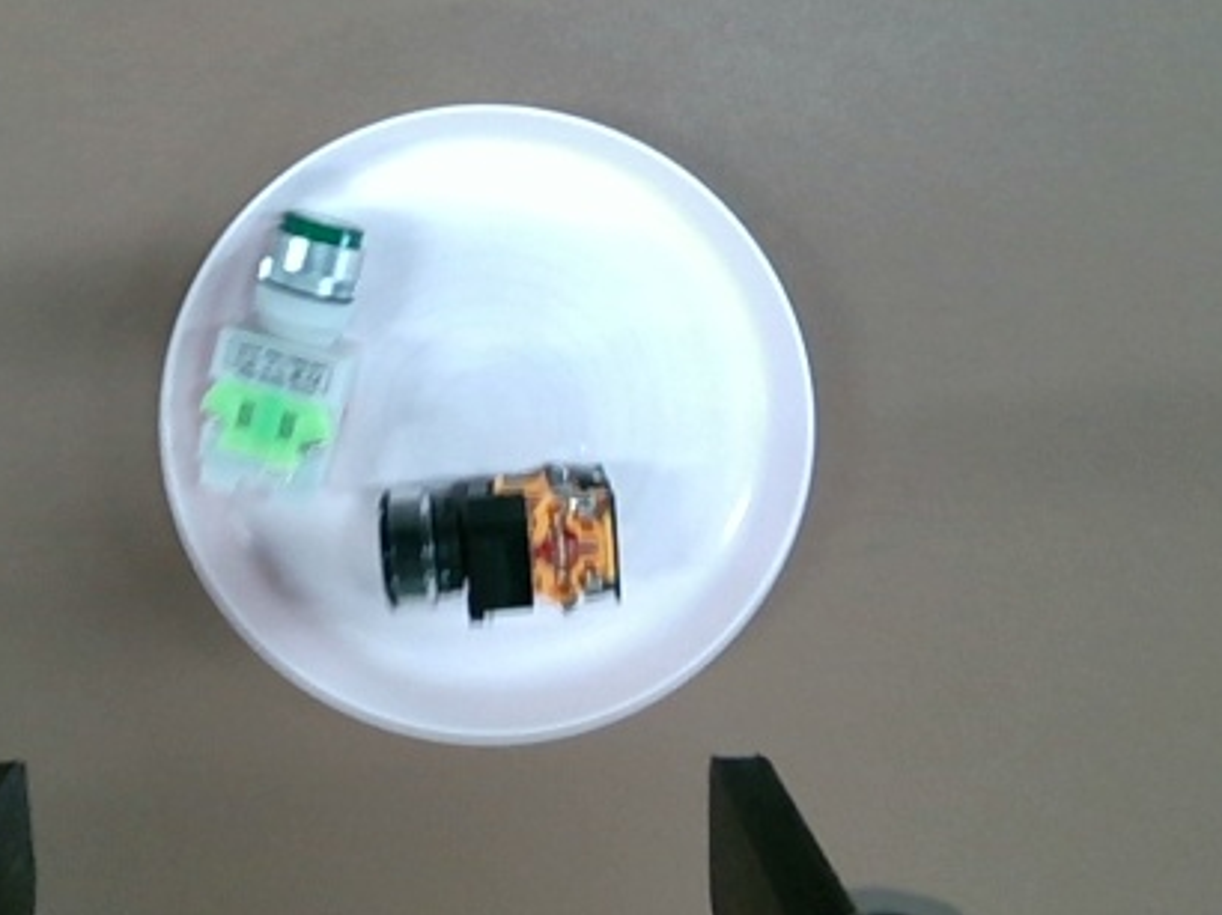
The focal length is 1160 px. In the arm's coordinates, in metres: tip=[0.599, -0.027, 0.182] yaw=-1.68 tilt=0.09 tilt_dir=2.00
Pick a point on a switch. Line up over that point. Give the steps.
Switch: at (505, 546)
Spot straight below the gripper: (448, 459)
Gap right in the image ~ 0.018 m
Gap up in the image ~ -0.018 m
Image right, in the arm's axes = (cos(yaw), sin(yaw)) = (cos(-1.68), sin(-1.68)) = (-0.109, -0.994)
Image up, in the arm's axes = (-sin(yaw), cos(yaw)) = (0.994, -0.109)
Move = gap right * image right + gap up * image up = 0.018 * (-0.109, -0.994) + (-0.018) * (0.994, -0.109) = (-0.020, -0.016) m
Goal = tip + move = (0.599, -0.027) + (-0.020, -0.016) = (0.579, -0.043) m
Length of the move = sqrt((-0.020)**2 + (-0.016)**2) = 0.026 m
Lined up to begin with (within 0.02 m)? 0.026 >= 0.02, so no
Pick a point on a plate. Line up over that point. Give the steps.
Plate: at (678, 296)
Spot straight below the gripper: (448, 459)
Gap right in the image ~ 0.067 m
Gap up in the image ~ 0.049 m
Image right, in the arm's axes = (cos(yaw), sin(yaw)) = (cos(-1.68), sin(-1.68)) = (-0.109, -0.994)
Image up, in the arm's axes = (-sin(yaw), cos(yaw)) = (0.994, -0.109)
Move = gap right * image right + gap up * image up = 0.067 * (-0.109, -0.994) + 0.049 * (0.994, -0.109) = (0.041, -0.072) m
Goal = tip + move = (0.599, -0.027) + (0.041, -0.072) = (0.640, -0.099) m
Length of the move = sqrt(0.041**2 + (-0.072)**2) = 0.083 m
Lined up to begin with (within 0.02 m)? 0.083 >= 0.02, so no
